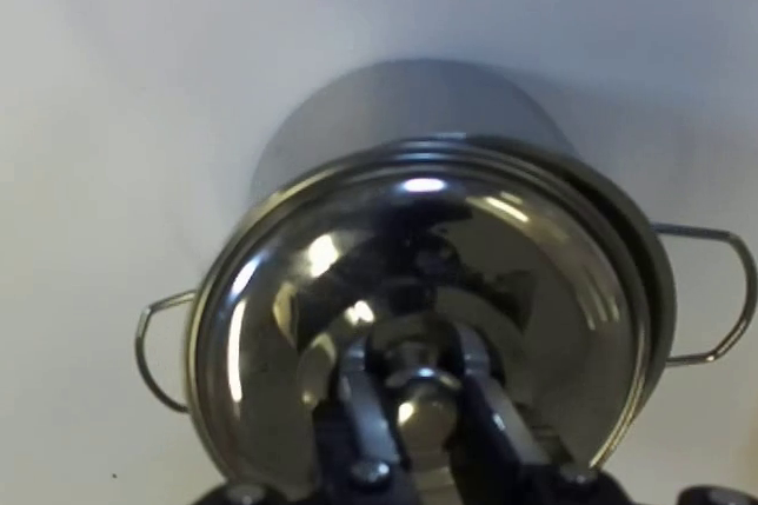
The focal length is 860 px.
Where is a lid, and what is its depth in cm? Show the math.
Position in the image: (433, 233)
Edges: (187, 336), (643, 287)
Apparent size = sqrt((643 - 187)^2 + (336 - 287)^2) = 459 px
True size ≈ 9.2 cm
Distance from the camera = focal length * true size / apparent size = 860 * 9.2 / 459 = 17.2 cm
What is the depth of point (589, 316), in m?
0.173
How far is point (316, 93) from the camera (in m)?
0.227
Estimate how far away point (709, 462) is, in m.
0.286
